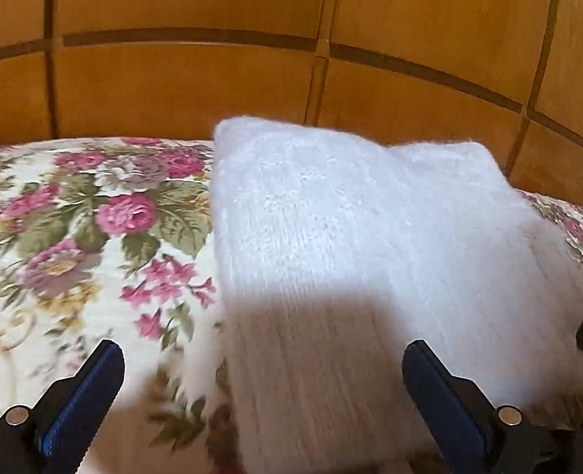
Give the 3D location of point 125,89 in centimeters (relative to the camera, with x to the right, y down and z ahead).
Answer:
(-23.1, -21.3, 41.5)

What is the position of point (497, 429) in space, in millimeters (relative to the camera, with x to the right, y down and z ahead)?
(50, 44, 61)

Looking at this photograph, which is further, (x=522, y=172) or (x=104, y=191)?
(x=522, y=172)

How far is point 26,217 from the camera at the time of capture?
0.230 metres

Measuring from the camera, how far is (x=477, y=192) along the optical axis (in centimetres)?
23.3

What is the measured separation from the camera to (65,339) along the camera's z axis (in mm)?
158

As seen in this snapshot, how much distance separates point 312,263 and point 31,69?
525 millimetres

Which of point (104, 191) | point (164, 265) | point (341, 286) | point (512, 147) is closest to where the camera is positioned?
point (341, 286)

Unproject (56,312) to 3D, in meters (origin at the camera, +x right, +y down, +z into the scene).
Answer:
(-0.143, 0.046, 0.170)

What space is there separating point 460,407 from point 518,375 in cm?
9.1

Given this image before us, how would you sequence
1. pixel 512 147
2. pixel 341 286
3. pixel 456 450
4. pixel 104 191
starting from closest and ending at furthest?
pixel 456 450, pixel 341 286, pixel 104 191, pixel 512 147

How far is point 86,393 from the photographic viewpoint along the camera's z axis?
2.89 inches

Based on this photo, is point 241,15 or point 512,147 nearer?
point 241,15

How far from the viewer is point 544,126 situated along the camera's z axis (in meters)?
0.498

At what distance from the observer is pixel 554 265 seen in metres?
0.177

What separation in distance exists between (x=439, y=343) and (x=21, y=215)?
32.2cm

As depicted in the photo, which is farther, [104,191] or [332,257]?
[104,191]

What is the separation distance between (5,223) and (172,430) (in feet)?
0.769

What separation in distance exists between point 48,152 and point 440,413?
43.0 centimetres

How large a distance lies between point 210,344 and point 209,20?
1.322 feet

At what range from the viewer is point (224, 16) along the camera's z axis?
0.376m

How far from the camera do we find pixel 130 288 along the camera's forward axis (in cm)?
20.0

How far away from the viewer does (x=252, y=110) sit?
1.503 feet
